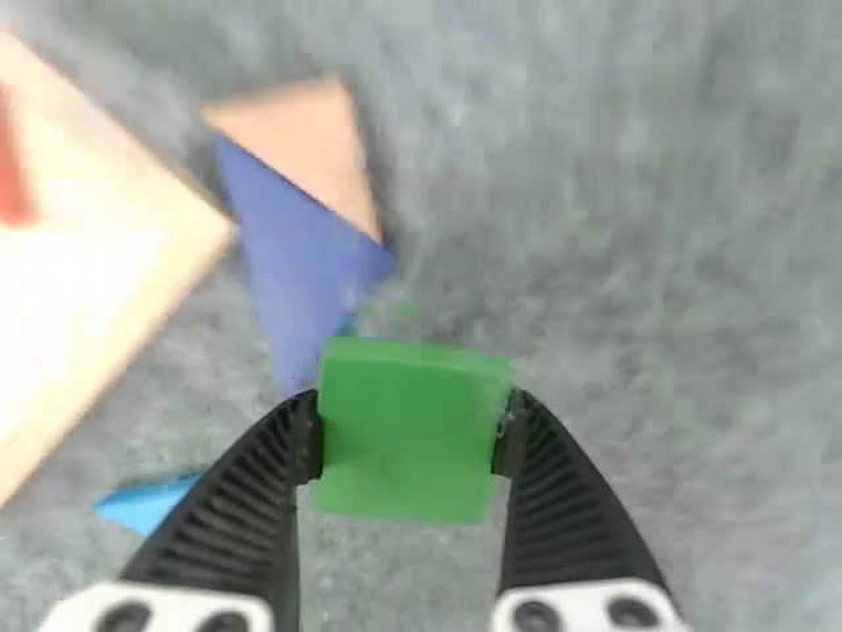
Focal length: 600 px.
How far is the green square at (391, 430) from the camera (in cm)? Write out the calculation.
Actual span ≈ 3.6 cm
Edges: (323, 423), (495, 441)
Apparent span = sqrt((495 - 323)^2 + (441 - 423)^2) = 173 px
Depth = focal length * actual span / apparent span = 600 * 3.6 / 173 = 12.5 cm
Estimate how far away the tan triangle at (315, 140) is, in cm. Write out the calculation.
Actual span ≈ 2.6 cm
Edges: (288, 179), (349, 93)
Apparent span = sqrt((349 - 288)^2 + (179 - 93)^2) = 105 px
Depth = focal length * actual span / apparent span = 600 * 2.6 / 105 = 14.9 cm
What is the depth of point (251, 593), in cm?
7.8
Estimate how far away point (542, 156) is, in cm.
15.2
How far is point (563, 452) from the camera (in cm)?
10.9
